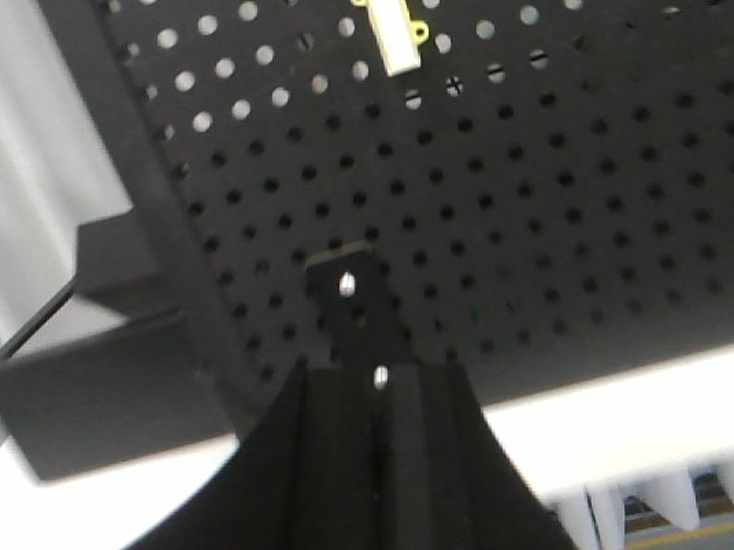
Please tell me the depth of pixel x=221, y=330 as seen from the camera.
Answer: 29.6 cm, roughly.
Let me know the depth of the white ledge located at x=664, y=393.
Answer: Maybe 28.7 cm.
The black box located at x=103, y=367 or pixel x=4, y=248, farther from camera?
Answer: Pixel x=4, y=248 is deeper.
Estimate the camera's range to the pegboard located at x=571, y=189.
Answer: Around 26.8 cm.
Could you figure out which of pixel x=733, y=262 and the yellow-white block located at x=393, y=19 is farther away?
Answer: Pixel x=733, y=262.
